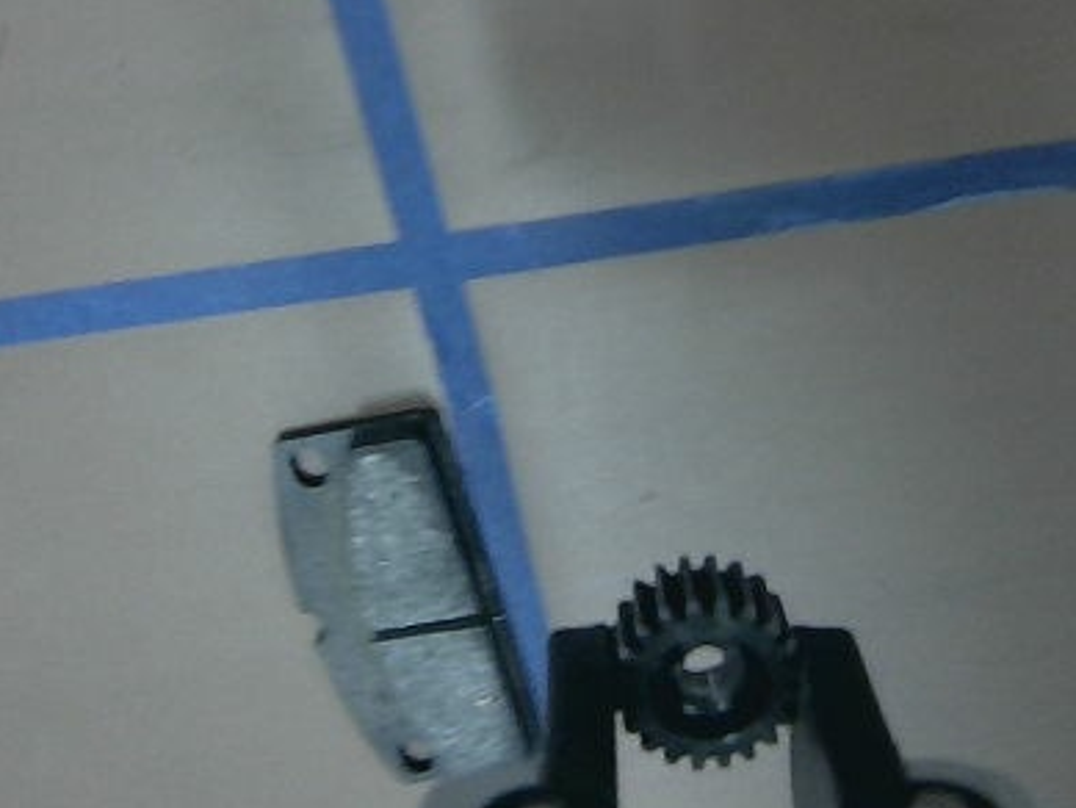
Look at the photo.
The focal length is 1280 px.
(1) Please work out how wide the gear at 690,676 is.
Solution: 2.0 centimetres, roughly.
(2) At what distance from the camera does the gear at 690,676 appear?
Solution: It's about 15.4 centimetres away.
